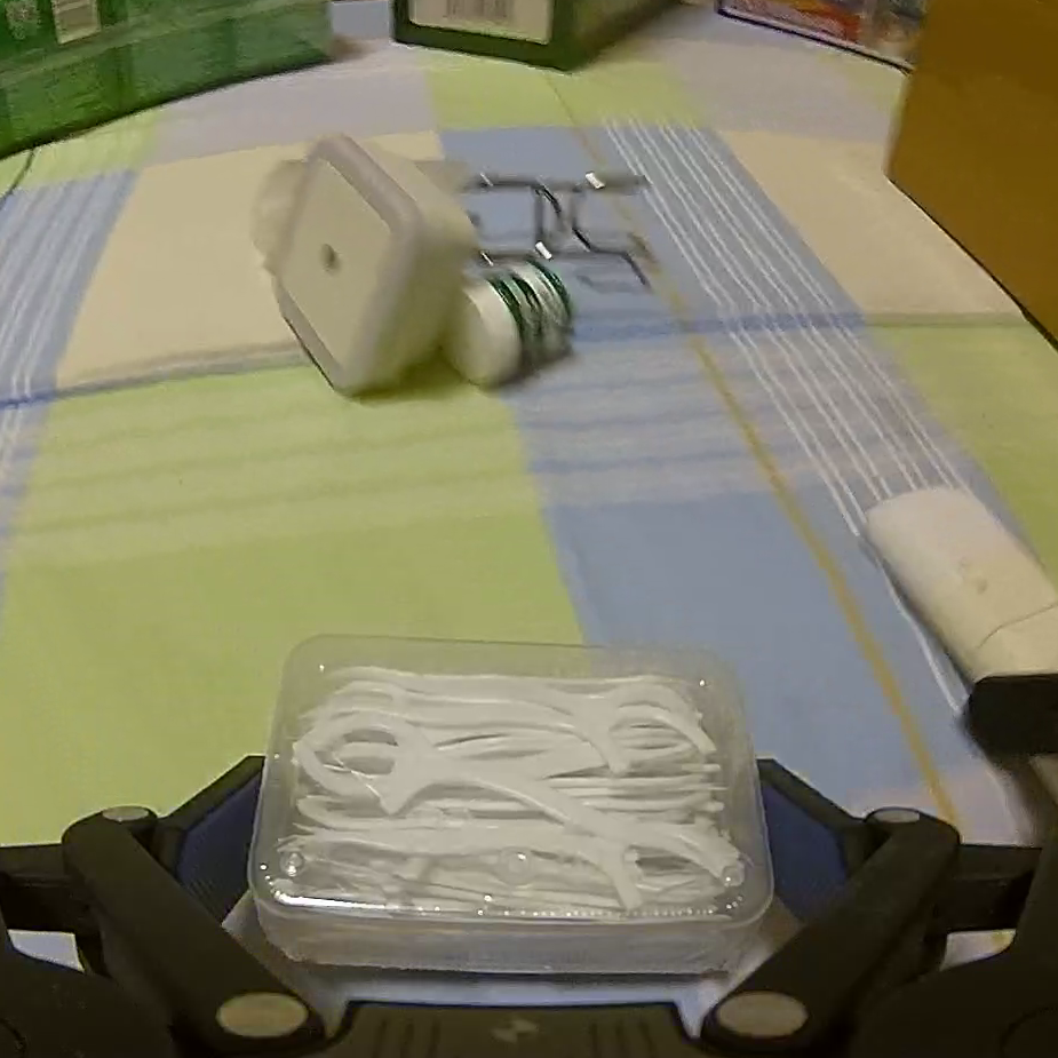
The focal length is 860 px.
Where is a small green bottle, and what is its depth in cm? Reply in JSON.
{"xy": [520, 319], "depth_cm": 24.6}
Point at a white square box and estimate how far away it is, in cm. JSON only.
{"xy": [363, 265], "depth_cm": 22.9}
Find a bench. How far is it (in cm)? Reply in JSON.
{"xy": [191, 476], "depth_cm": 22.8}
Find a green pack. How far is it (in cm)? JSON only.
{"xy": [103, 54], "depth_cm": 35.4}
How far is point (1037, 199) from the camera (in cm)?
28.6
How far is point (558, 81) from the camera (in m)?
0.433
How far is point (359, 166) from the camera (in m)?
0.224
